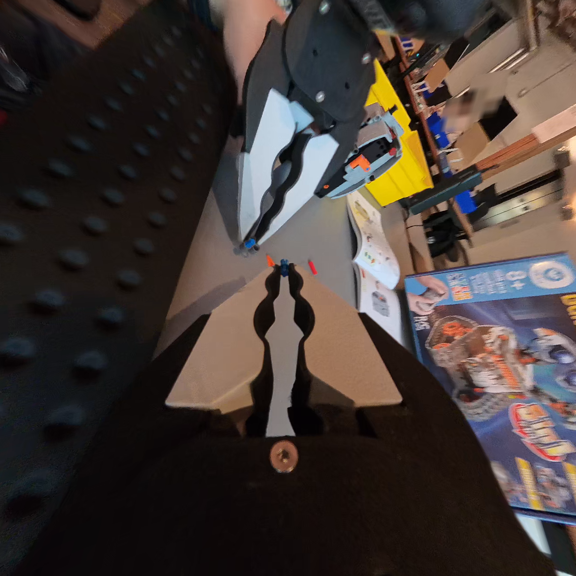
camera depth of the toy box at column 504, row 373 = 33.1 centimetres
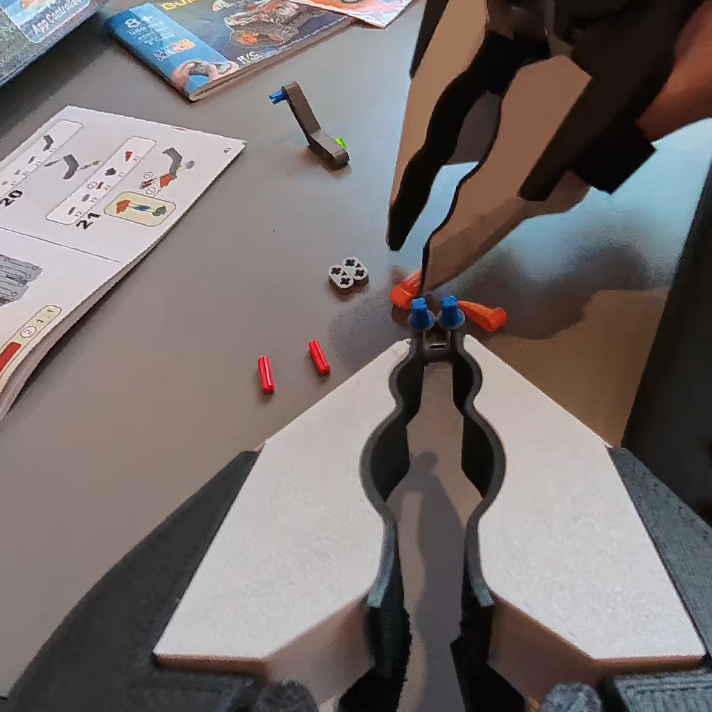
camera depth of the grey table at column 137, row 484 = 21.7 centimetres
